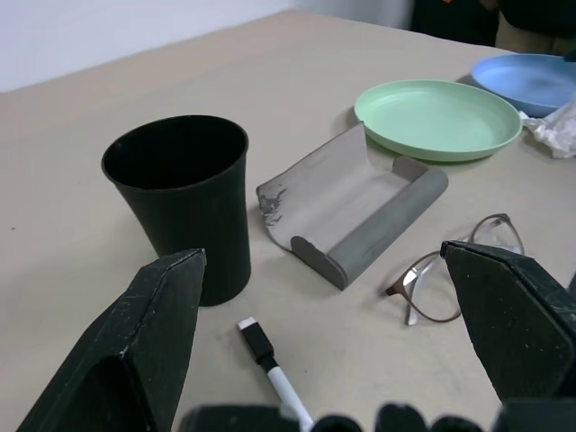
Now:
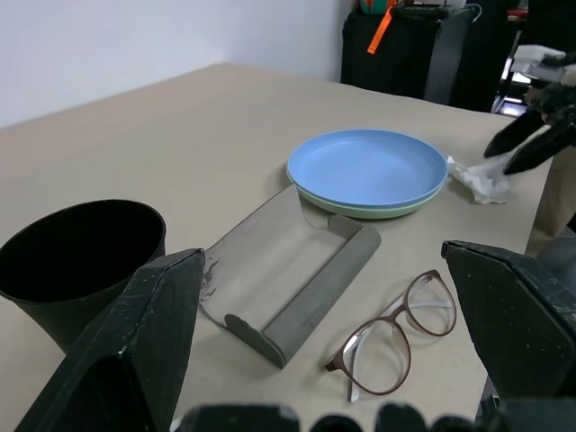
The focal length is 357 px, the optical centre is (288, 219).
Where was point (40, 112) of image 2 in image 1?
[115, 52]
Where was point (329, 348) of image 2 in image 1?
[389, 277]
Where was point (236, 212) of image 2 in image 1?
[300, 150]
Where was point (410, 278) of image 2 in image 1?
[476, 221]
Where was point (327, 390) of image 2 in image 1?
[384, 313]
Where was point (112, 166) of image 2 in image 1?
[183, 103]
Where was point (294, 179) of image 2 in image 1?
[362, 119]
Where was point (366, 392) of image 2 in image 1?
[424, 318]
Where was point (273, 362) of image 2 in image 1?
[333, 284]
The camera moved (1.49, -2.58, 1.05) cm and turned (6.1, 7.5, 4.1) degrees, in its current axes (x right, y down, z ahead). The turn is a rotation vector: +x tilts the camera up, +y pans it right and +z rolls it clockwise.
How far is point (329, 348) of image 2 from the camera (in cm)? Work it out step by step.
Same point in image 1: (389, 277)
Lens distortion: small
Without the rotation = (389, 277) rotated by (-6.1, -7.5, -4.1) degrees = (347, 309)
Shift in y = 309 - 348 = -39 px
Pixels from centre = 309 - 219 = 90 px
Depth = (focal length × move down - pixels from centre × move ahead) / shift = (357 × (-2.58) - 90 × 1.05) / (-39) = (-921.06 - 94.5) / (-39) = -1015.56 / (-39) = 26.0 cm
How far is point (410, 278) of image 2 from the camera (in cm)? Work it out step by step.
Same point in image 1: (476, 221)
Lens distortion: small
Without the rotation = (476, 221) rotated by (-6.1, -7.5, -4.1) degrees = (422, 247)
Shift in y = 247 - 278 = -31 px
Pixels from centre = 247 - 219 = 28 px
Depth = (focal length × move down - pixels from centre × move ahead) / shift = (357 × (-2.58) - 28 × 1.05) / (-31) = (-921.06 - 29.4) / (-31) = -950.46 / (-31) = 30.7 cm
